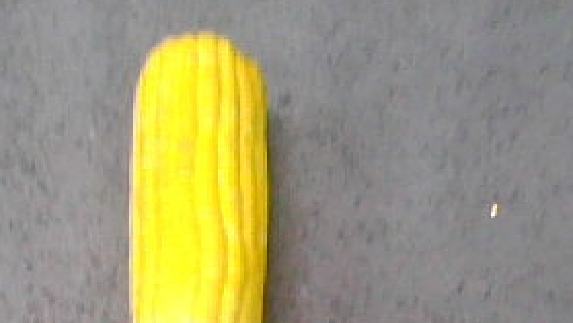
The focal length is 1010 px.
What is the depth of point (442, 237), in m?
0.384
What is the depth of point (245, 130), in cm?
35.9
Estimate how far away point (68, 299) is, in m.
0.362
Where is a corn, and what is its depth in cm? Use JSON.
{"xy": [200, 101], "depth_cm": 36.2}
